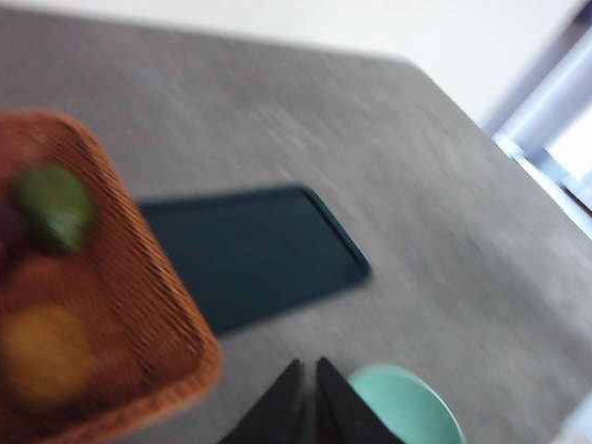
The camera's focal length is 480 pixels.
To aim the arm at the bowl located at (416, 423), jog it nine centimetres to the right and twenty-two centimetres down.
Right now, the plate located at (251, 250) is thirty-nine centimetres from the gripper tips.
The axial distance from the jaws to the bowl located at (416, 423) is twenty-five centimetres.
